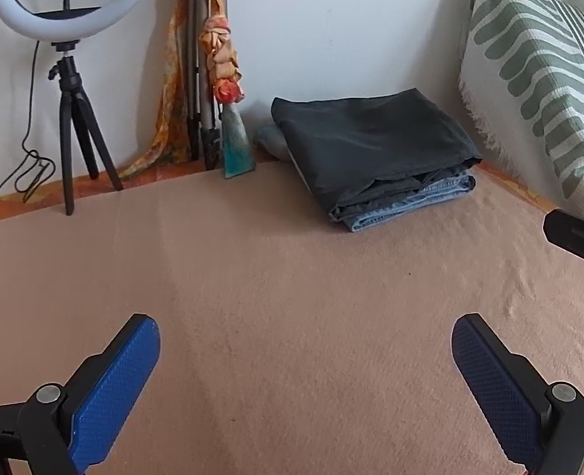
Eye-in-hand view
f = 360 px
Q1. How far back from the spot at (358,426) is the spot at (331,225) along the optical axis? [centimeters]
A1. 19.6 cm

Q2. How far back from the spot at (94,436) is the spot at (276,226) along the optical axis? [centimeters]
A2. 35.2 cm

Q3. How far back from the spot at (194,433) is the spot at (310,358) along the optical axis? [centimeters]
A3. 5.7 cm

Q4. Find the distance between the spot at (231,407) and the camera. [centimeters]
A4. 24.0 cm

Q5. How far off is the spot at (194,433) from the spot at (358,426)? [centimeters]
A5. 11.4 cm

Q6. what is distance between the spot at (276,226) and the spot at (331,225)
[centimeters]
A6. 6.5 cm

